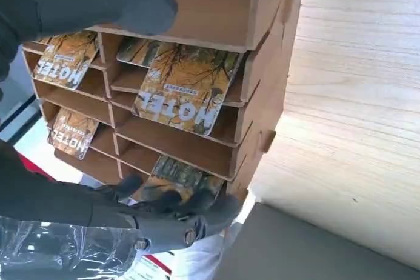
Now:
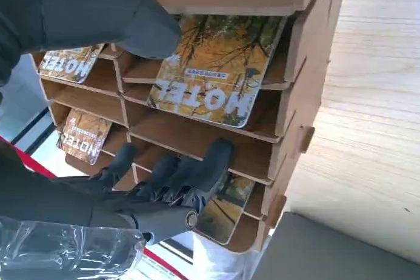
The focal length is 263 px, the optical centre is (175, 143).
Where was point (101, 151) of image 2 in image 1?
[89, 147]
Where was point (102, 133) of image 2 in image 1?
[90, 131]
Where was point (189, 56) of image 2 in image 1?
[168, 73]
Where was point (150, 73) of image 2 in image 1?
[134, 84]
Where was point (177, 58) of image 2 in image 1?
[158, 74]
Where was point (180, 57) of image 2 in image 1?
[160, 73]
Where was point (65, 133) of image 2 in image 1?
[55, 129]
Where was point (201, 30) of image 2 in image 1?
[178, 51]
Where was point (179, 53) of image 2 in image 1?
[160, 70]
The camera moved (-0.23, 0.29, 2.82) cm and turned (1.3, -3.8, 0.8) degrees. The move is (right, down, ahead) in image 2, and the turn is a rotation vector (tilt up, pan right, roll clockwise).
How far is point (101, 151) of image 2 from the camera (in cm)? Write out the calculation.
Same point in image 1: (89, 147)
Lens distortion: small
With the camera's turn undone = (89, 147) rotated by (-1.3, 3.8, -0.8) degrees = (108, 154)
Shift in x = 108 - 101 = 7 px, too small to triangulate
Estimated depth ≈ 21.4 cm
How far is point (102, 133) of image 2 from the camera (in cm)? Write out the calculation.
Same point in image 1: (90, 131)
Lens distortion: small
With the camera's turn undone = (90, 131) rotated by (-1.3, 3.8, -0.8) degrees = (109, 138)
Shift in x = 109 - 102 = 7 px, too small to triangulate
Estimated depth ≈ 21.1 cm
